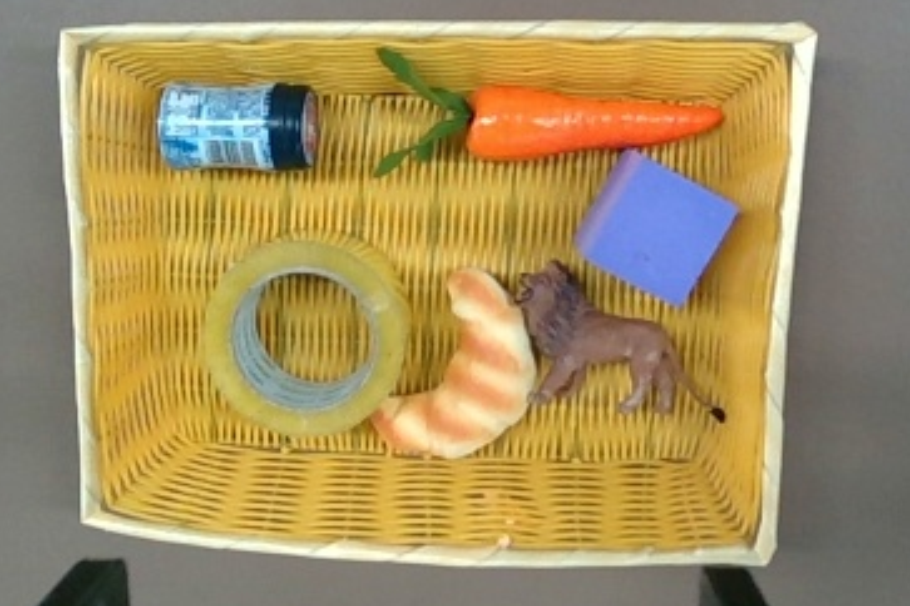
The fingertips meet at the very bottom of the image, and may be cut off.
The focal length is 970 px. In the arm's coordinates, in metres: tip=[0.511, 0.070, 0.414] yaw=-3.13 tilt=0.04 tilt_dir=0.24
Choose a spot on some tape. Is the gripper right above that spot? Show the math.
Tape: pixel (294, 406)
Spot straight below the gripper: (491, 250)
Error right in the image ≈ -0.111 m
Error up in the image ≈ -0.084 m
Image right, in the arm's axes = (cos(yaw), sin(yaw)) = (cos(-3.13), sin(-3.13)) = (-1.000, -0.012)
Image up, in the arm's axes = (-sin(yaw), cos(yaw)) = (0.012, -1.000)
Move = error right * image right + error up * image up = -0.111 * (-1.000, -0.012) + (-0.084) * (0.012, -1.000) = (0.110, 0.085) m
Goal = tip + move = (0.511, 0.070) + (0.110, 0.085) = (0.621, 0.155) m
Distance to move = sqrt(0.110^2 + 0.085^2) = 0.139 m
Lined up (within 0.02 m)? 0.139 >= 0.02, so no
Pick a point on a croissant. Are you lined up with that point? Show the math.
Croissant: pixel (485, 394)
Spot straight below the gripper: (491, 250)
Error right in the image ≈ -0.004 m
Error up in the image ≈ -0.078 m
Image right, in the arm's axes = (cos(yaw), sin(yaw)) = (cos(-3.13), sin(-3.13)) = (-1.000, -0.012)
Image up, in the arm's axes = (-sin(yaw), cos(yaw)) = (0.012, -1.000)
Move = error right * image right + error up * image up = -0.004 * (-1.000, -0.012) + (-0.078) * (0.012, -1.000) = (0.003, 0.078) m
Goal = tip + move = (0.511, 0.070) + (0.003, 0.078) = (0.514, 0.148) m
Distance to move = sqrt(0.003^2 + 0.078^2) = 0.078 m
Lined up (within 0.02 m)? 0.078 >= 0.02, so no
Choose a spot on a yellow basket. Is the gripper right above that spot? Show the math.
Yellow basket: pixel (585, 484)
Spot straight below the gripper: (491, 250)
Error right in the image ≈ 0.053 m
Error up in the image ≈ -0.138 m
Image right, in the arm's axes = (cos(yaw), sin(yaw)) = (cos(-3.13), sin(-3.13)) = (-1.000, -0.012)
Image up, in the arm's axes = (-sin(yaw), cos(yaw)) = (0.012, -1.000)
Move = error right * image right + error up * image up = 0.053 * (-1.000, -0.012) + (-0.138) * (0.012, -1.000) = (-0.055, 0.137) m
Goal = tip + move = (0.511, 0.070) + (-0.055, 0.137) = (0.456, 0.207) m
Distance to move = sqrt((-0.055)^2 + 0.137^2) = 0.148 m
Lined up (within 0.02 m)? 0.148 >= 0.02, so no
